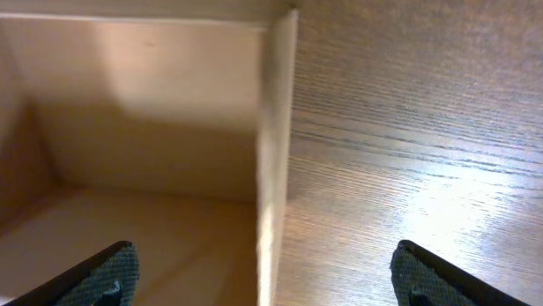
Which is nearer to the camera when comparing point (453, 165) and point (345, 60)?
point (345, 60)

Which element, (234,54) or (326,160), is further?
(326,160)

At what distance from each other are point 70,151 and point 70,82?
5.7 cm

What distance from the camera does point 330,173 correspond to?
0.198 m

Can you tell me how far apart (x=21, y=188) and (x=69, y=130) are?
0.180 ft

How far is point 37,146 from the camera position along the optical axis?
0.216 m

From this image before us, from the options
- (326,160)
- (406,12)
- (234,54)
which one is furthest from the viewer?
(326,160)

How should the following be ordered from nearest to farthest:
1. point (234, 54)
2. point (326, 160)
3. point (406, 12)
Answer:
point (406, 12) < point (234, 54) < point (326, 160)

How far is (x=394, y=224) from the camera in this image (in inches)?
8.30

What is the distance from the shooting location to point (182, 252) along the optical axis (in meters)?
0.180

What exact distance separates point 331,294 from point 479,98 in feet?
0.647

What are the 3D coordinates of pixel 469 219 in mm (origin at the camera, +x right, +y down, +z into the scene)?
(138, 46, 200)

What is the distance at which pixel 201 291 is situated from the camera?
159 millimetres

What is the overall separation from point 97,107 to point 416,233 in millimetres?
246

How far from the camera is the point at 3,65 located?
0.191 metres

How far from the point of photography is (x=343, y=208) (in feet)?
0.689

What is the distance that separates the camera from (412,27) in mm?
149

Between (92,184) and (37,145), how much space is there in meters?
0.049

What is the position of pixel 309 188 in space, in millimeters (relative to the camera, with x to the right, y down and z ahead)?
(27, 25, 205)

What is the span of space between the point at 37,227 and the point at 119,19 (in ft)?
0.496

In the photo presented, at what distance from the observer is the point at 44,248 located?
0.180 metres

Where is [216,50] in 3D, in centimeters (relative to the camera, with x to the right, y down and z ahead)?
(-3.2, -6.0, 16.7)
